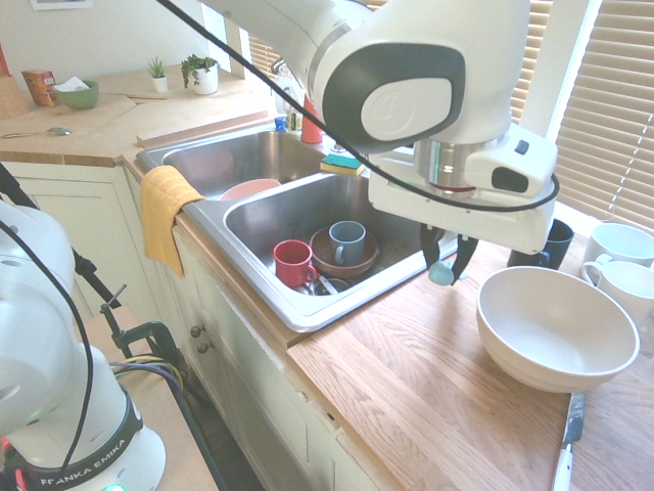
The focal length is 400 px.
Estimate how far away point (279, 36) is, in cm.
36.1
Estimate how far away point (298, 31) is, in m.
0.357
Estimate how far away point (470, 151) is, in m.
0.350
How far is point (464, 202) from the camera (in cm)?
41.4
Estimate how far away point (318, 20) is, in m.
0.340
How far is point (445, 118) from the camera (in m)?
0.307
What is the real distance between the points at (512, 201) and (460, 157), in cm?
7.1
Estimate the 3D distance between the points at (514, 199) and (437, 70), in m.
0.151
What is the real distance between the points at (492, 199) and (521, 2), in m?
0.170
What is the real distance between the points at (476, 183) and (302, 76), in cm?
18.1
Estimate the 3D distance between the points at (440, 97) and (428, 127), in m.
0.022
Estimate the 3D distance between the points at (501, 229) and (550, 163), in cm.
8.1
